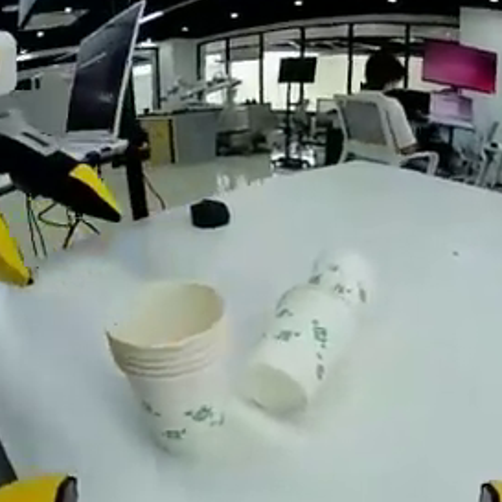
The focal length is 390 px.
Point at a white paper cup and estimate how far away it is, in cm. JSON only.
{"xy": [313, 322], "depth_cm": 28.8}
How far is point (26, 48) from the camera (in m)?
4.113
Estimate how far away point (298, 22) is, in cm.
481.1
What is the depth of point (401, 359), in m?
0.345
